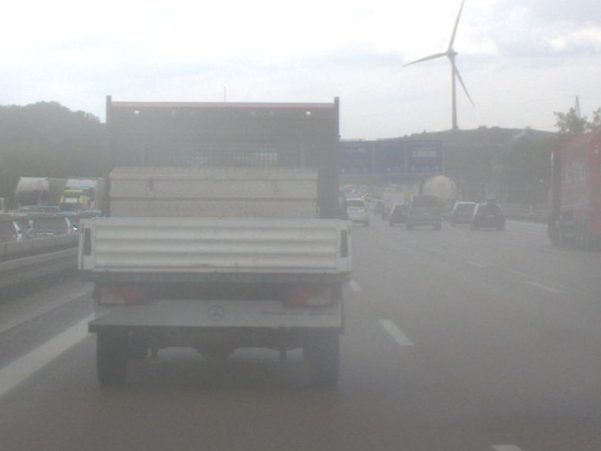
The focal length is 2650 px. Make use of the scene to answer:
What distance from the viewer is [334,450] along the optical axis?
639 inches

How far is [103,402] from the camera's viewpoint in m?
19.1

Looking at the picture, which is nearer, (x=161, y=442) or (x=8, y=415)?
(x=161, y=442)

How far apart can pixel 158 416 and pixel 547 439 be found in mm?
3188

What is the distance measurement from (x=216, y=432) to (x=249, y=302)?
13.0 ft

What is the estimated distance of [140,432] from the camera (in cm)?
1747

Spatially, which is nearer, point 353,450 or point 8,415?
point 353,450

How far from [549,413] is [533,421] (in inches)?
36.8

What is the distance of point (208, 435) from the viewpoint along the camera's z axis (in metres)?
17.2

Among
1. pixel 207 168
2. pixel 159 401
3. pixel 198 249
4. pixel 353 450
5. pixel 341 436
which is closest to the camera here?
pixel 353 450

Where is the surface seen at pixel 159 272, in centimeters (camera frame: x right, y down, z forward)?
(-99, 33, 1868)

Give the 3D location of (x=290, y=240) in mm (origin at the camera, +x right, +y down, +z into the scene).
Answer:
(-67, 106, 18712)

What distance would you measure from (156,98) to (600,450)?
632cm

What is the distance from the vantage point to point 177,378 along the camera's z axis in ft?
62.0

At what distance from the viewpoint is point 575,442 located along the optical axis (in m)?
17.0

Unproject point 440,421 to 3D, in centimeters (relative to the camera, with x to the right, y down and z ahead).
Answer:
(97, 135, 1850)

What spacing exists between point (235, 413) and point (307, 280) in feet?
3.62

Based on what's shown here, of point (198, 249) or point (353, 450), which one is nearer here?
point (353, 450)

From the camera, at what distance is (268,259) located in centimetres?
1873

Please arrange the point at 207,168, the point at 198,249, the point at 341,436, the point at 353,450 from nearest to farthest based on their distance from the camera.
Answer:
the point at 353,450
the point at 341,436
the point at 198,249
the point at 207,168

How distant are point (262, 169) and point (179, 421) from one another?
11.2ft

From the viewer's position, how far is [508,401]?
20.4m

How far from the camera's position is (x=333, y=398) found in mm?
20393
